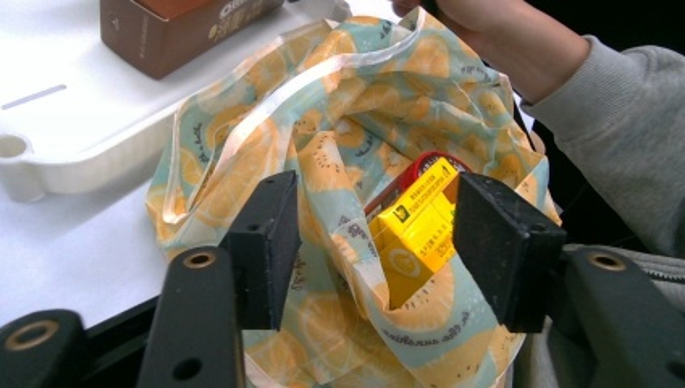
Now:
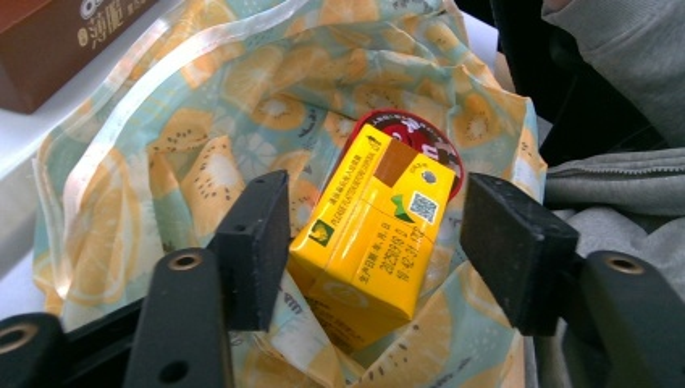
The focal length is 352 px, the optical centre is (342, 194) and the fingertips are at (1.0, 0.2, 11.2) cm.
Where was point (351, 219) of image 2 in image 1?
[421, 213]
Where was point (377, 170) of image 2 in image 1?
[444, 189]
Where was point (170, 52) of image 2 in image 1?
[317, 64]
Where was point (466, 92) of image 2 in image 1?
[505, 152]
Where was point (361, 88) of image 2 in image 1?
[414, 129]
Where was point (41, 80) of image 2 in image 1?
[174, 56]
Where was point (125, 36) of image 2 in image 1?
[236, 37]
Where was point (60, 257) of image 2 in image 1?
[172, 191]
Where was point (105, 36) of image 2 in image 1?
[225, 34]
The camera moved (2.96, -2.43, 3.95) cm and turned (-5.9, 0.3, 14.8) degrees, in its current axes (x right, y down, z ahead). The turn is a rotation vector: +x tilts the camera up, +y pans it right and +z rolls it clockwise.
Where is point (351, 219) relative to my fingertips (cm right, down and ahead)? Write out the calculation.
Match in image 1: (421, 213)
Lens distortion: small
With the camera's turn undone = (421, 213) rotated by (5.9, -0.3, -14.8) degrees = (417, 157)
Parallax in x = 417 - 351 = 66 px
Pixels from centre = 417 - 342 = 75 px
Depth = (focal length * move right - pixels from centre * move ahead) / parallax = (352 * 2.96 - 75 * 3.95) / 66 = (1041.92 - 296.25) / 66 = 745.67 / 66 = 11.3 cm
Right of the camera = (x - centre x) * depth / focal length = (351 - 342) * 11.3 / 352 = 0.3 cm
Down from the camera = (y - centre y) * depth / focal length = (219 - 194) * 11.3 / 352 = 0.8 cm
Offset = (right, down, depth) - fingertips = (0.3, 0.8, 11.3) - (1.0, 0.2, 11.2) = (-0.7, 0.6, 0.1) cm
Between the fingers? yes
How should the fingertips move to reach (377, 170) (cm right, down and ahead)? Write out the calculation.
Match in image 1: (444, 189)
Lens distortion: small
With the camera's turn undone = (444, 189) rotated by (5.9, -0.3, -14.8) degrees = (434, 127)
Parallax in x = 434 - 377 = 57 px
Pixels from centre = 434 - 342 = 92 px
Depth = (focal length * move right - pixels from centre * move ahead) / parallax = (352 * 2.96 - 92 * 3.95) / 57 = (1041.92 - 363.4) / 57 = 678.52 / 57 = 11.9 cm
Right of the camera = (x - centre x) * depth / focal length = (377 - 342) * 11.9 / 352 = 1.2 cm
Down from the camera = (y - centre y) * depth / focal length = (170 - 194) * 11.9 / 352 = -0.8 cm
Offset = (right, down, depth) - fingertips = (1.2, -0.8, 11.9) - (1.0, 0.2, 11.2) = (0.2, -1.0, 0.7) cm
Between the fingers? maybe
